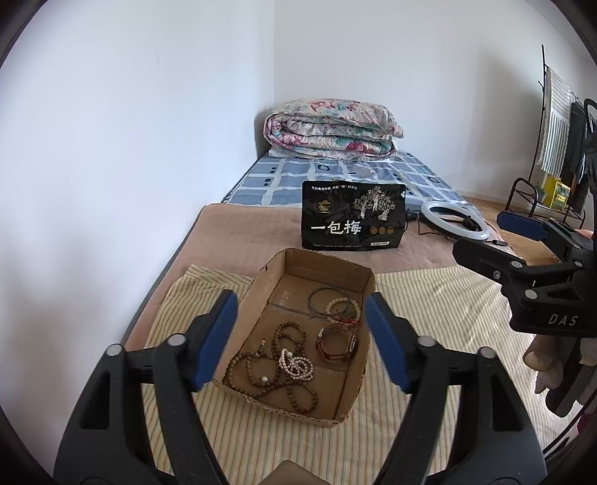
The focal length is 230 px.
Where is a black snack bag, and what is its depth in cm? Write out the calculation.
Pixel: (353, 220)
Edges: (354, 250), (355, 181)
Span in pixels = √((355 − 354)² + (250 − 181)²) = 69 px
Actual span ≈ 15.3 cm
Depth = focal length × actual span / span in pixels = 230 × 15.3 / 69 = 51.0 cm
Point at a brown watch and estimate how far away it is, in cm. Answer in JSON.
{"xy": [336, 345], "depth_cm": 30.8}
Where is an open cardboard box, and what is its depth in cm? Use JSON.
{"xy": [358, 276], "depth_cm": 38.4}
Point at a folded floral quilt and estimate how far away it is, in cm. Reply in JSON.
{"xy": [332, 131], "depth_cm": 110.6}
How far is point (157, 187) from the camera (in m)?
0.406
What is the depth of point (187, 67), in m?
0.403
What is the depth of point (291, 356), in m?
0.283
